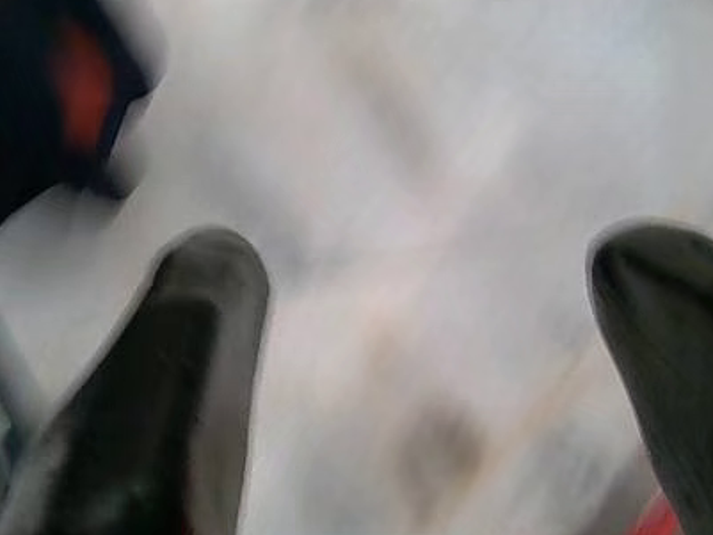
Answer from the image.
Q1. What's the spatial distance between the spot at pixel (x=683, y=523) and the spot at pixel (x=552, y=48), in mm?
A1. 857

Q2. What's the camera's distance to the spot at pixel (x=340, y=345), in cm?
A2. 78.1

